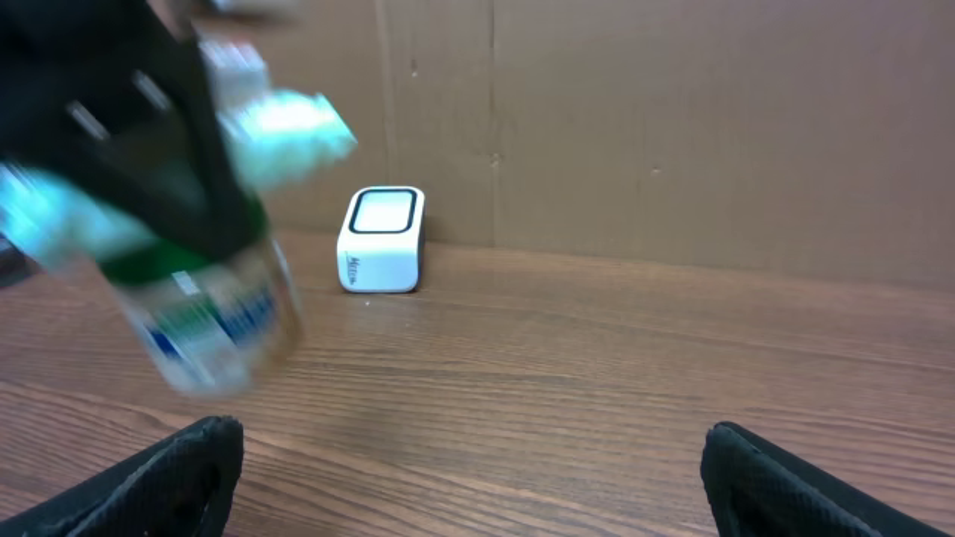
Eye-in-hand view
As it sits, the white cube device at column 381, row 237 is 3.4 in tall.
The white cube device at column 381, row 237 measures 3.7 in across.
